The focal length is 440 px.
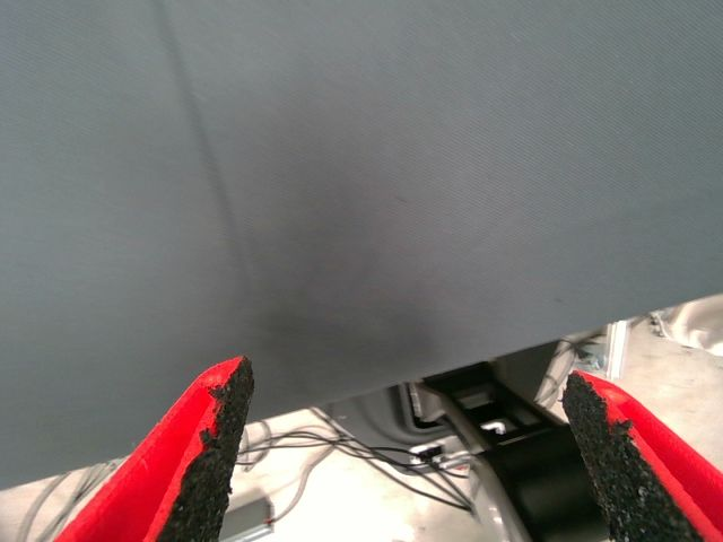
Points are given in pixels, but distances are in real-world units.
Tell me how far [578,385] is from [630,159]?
0.480ft

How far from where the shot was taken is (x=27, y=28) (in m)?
0.136

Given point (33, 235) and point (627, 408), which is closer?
point (627, 408)

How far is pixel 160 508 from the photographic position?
61mm

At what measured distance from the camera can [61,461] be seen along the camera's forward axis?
188 mm

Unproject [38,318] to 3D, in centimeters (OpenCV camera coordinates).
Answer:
(-12.7, 1.7, 16.7)

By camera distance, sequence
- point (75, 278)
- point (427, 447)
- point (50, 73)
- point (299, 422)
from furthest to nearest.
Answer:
point (299, 422) > point (427, 447) > point (75, 278) > point (50, 73)

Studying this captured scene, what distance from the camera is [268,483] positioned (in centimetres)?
120.8

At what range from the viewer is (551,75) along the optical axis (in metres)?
0.173

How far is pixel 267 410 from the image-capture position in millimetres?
200

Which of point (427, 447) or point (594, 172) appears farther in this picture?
point (427, 447)

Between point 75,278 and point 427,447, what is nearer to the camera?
point 75,278

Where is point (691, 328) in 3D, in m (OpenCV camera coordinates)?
(0.866, 0.141, 1.166)

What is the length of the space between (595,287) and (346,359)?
0.412ft

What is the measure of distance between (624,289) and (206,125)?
8.00 inches

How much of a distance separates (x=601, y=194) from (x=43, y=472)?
27.4cm

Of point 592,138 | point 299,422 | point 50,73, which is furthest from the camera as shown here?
point 299,422

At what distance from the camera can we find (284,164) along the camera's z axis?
0.165 metres

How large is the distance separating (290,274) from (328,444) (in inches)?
44.34

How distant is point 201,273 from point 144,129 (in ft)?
0.184

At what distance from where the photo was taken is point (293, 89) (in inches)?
6.16

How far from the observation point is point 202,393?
7.9 cm

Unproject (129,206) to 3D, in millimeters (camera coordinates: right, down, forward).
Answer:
(-88, -25, 159)
